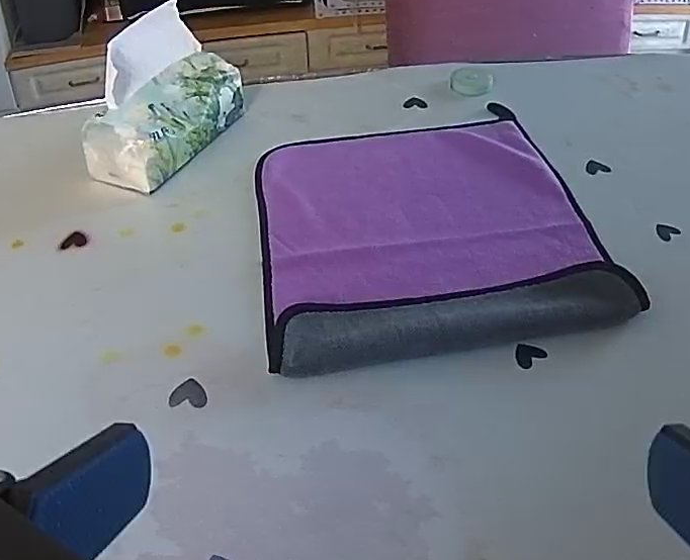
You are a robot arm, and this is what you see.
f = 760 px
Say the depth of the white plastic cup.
There isn't a white plastic cup in this view.
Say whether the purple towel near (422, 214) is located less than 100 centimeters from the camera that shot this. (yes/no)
Yes
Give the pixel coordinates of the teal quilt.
I'd need a view that shows the teal quilt, and this one doesn't.
